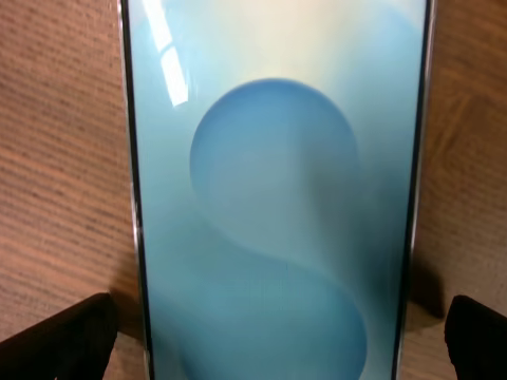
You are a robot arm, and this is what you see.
Query: The distance from the gripper fingertips to the phone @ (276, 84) is what?
Result: 0.061 metres
